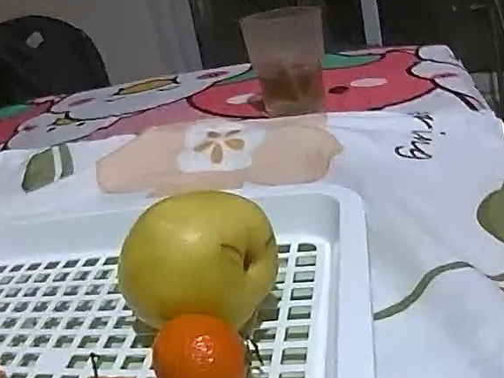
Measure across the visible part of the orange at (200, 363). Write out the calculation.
Actual span ≈ 3.6 cm
Opposite edges: (153, 363), (246, 363)
Span in pixels = 246 - 153 = 93 px
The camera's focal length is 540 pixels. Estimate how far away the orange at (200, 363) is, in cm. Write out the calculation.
Distance = focal length × actual span / span in pixels = 540 × 3.6 / 93 = 20.9 cm
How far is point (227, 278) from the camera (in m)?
0.226
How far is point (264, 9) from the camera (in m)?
2.030
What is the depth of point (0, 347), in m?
0.278
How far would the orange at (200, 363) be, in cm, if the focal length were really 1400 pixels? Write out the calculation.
Distance = focal length × actual span / span in pixels = 1400 × 3.6 / 93 = 54.2 cm
